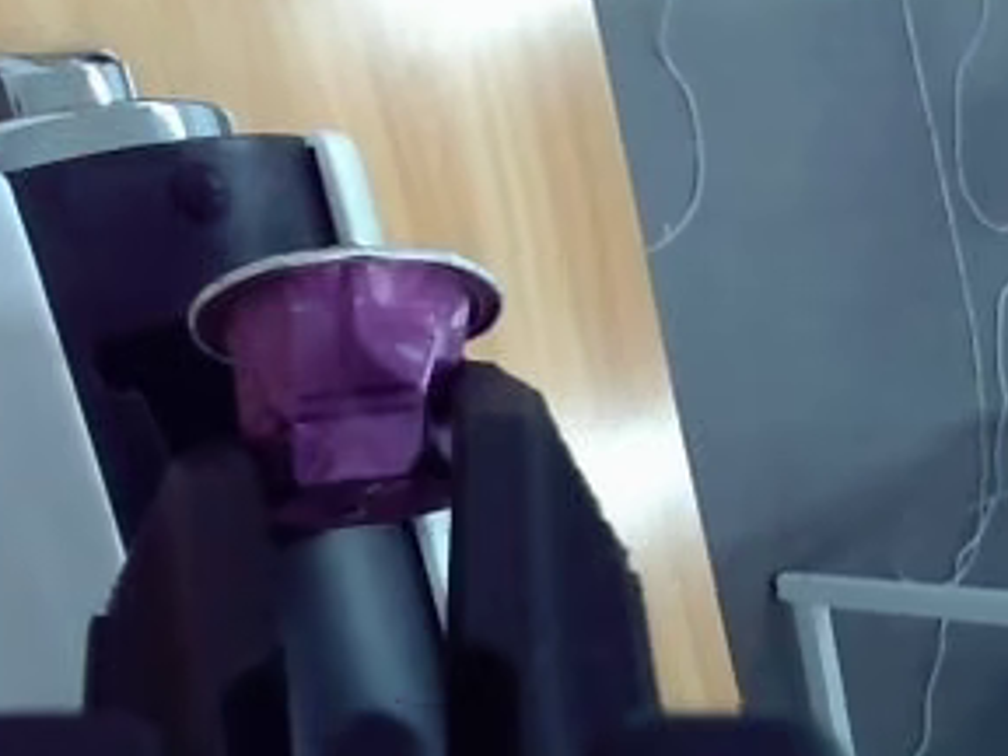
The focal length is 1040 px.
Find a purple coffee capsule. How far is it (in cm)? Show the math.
Pixel: (344, 337)
Edge pixels: (344, 250), (344, 523)
Apparent size = 523 - 250 = 273 px
True size ≈ 3.0 cm
Depth = focal length * true size / apparent size = 1040 * 3.0 / 273 = 11.4 cm
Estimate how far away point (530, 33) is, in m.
0.495
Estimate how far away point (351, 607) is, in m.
0.156
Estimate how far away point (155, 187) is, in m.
0.143
